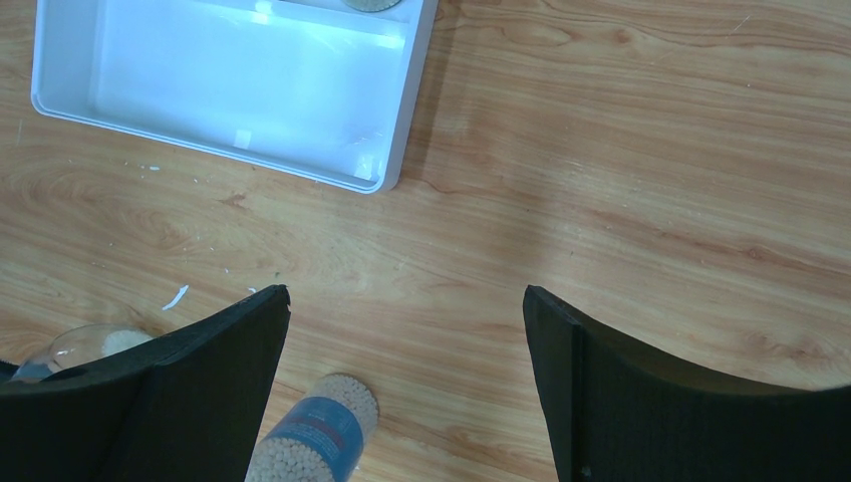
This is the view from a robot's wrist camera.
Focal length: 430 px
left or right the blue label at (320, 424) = left
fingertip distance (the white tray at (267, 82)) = 24 cm
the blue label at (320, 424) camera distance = 27 cm
